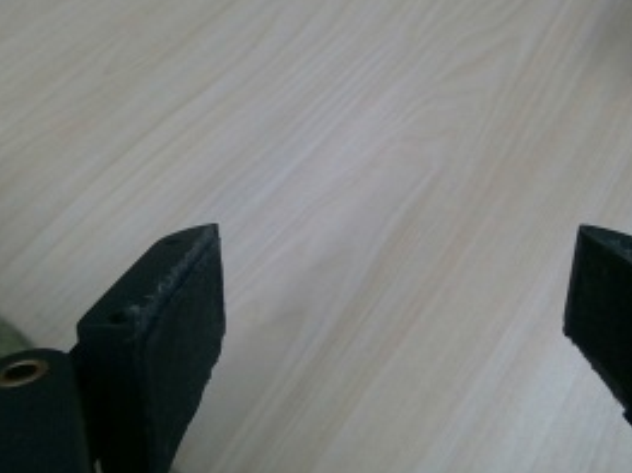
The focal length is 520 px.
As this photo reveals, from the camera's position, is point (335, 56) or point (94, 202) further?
point (335, 56)

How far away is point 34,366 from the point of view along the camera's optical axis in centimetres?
7.1

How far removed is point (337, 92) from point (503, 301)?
0.158 metres

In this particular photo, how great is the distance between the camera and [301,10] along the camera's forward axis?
1.140 ft

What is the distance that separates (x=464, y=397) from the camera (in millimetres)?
249

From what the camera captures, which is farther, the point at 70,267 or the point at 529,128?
the point at 529,128

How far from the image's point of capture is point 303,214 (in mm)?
285

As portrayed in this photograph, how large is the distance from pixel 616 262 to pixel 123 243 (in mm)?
242

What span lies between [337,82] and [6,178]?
0.194 meters

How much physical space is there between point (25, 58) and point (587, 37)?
0.368 metres

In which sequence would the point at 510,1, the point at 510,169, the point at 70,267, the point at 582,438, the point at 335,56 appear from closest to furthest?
the point at 582,438 < the point at 70,267 < the point at 510,169 < the point at 335,56 < the point at 510,1

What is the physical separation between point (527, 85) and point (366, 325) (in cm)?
19.5

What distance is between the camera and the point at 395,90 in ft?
1.059

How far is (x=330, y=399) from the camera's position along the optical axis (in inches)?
9.72

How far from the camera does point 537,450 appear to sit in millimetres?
240

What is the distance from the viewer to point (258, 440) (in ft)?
0.786

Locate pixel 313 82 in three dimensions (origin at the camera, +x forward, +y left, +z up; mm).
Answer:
(323, 1, 95)

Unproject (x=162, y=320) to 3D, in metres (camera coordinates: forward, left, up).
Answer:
(0.075, 0.021, -0.012)

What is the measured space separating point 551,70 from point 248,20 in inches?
8.01

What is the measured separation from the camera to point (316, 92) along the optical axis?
0.320 metres

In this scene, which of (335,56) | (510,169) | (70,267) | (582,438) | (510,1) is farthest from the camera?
(510,1)

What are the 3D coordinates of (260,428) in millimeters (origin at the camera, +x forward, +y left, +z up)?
(241, 25, -87)

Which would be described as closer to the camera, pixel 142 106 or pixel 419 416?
pixel 419 416
